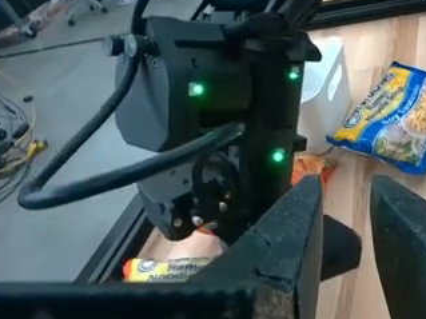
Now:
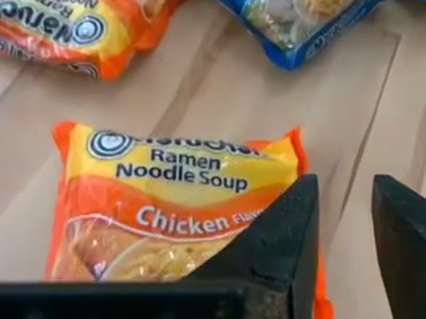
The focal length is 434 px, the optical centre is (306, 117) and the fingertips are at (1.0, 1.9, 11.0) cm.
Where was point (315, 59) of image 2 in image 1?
out of view
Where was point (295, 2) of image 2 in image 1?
[406, 128]
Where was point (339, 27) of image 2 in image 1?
out of view
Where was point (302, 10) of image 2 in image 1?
[413, 131]
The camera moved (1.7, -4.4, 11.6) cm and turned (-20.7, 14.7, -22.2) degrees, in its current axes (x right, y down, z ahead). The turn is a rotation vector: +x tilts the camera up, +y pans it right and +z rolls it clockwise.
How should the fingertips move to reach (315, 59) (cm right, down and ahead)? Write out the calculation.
Same point in image 1: out of view, so can't triangulate
Depth ≈ 33.0 cm
Right of the camera = (x - centre x) * depth / focal length = (315 - 306) * 33.0 / 434 = 0.7 cm
Down from the camera = (y - centre y) * depth / focal length = (59 - 117) * 33.0 / 434 = -4.4 cm
From the fingertips = (right, down, depth) - fingertips = (0.7, -4.4, 33.0) - (1.0, 1.9, 11.0) = (-0.3, -6.3, 22.0) cm
Is that point where the fingertips would close? no
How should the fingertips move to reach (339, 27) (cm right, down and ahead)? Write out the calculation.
Same point in image 1: out of view, so can't triangulate
Depth ≈ 33.1 cm
Right of the camera = (x - centre x) * depth / focal length = (339 - 306) * 33.1 / 434 = 2.5 cm
Down from the camera = (y - centre y) * depth / focal length = (27 - 117) * 33.1 / 434 = -6.9 cm
From the fingertips = (right, down, depth) - fingertips = (2.5, -6.9, 33.1) - (1.0, 1.9, 11.0) = (1.5, -8.8, 22.1) cm
Is that point where the fingertips would close? no
